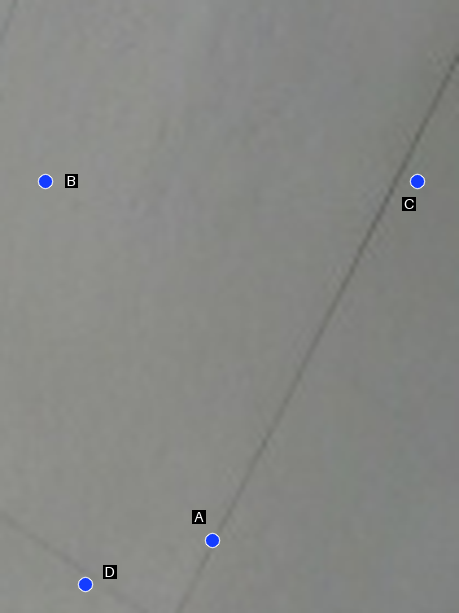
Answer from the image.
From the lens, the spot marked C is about 7.0 inches away.
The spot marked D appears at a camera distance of 7.7 inches.
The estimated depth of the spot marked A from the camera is 7.3 inches.
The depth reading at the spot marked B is 8.2 inches.
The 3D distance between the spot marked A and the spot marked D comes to 1.2 inches.
